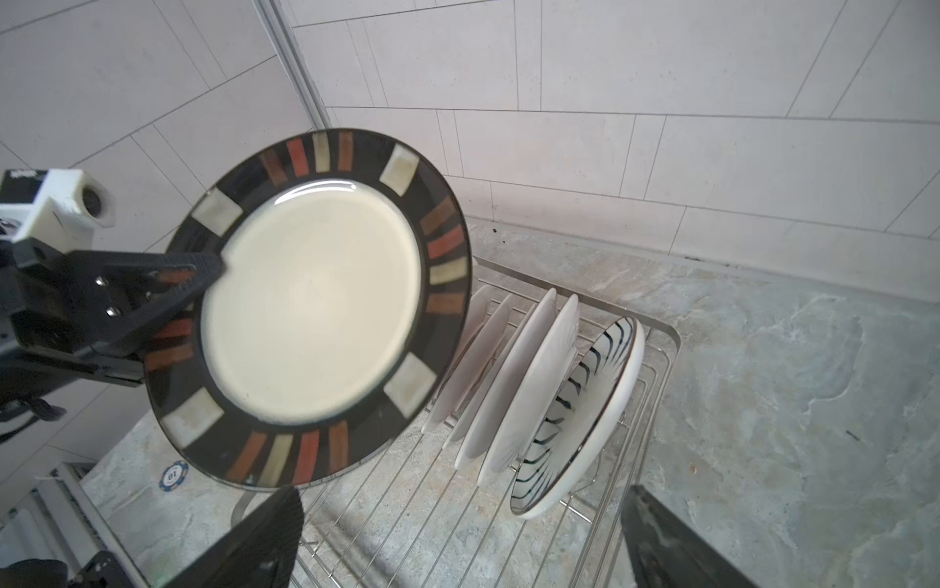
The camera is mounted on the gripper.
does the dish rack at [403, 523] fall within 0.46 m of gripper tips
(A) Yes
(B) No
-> (A) Yes
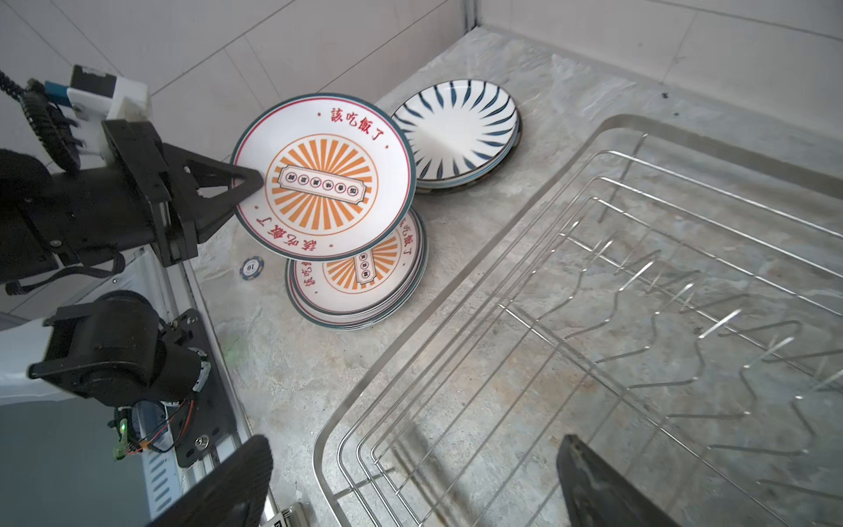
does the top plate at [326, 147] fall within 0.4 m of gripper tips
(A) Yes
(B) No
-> (A) Yes
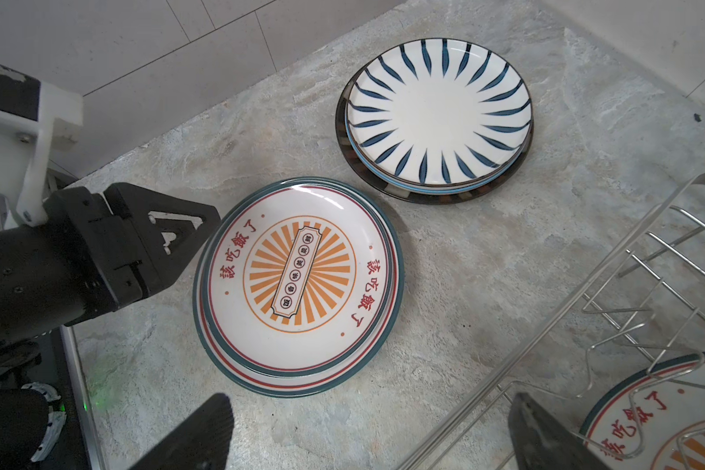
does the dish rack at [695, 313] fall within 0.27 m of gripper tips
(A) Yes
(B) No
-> (B) No
